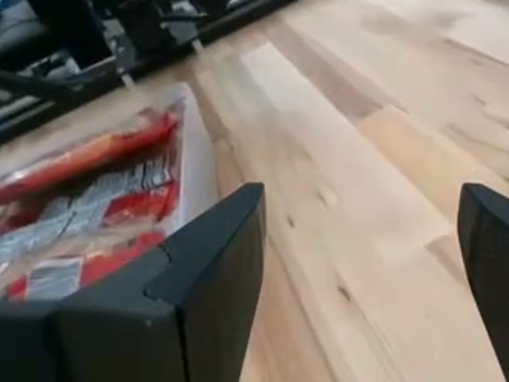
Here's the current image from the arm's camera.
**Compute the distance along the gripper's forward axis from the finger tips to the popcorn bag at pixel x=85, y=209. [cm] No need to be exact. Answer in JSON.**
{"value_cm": 20}

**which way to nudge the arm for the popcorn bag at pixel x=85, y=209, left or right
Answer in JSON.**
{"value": "left"}

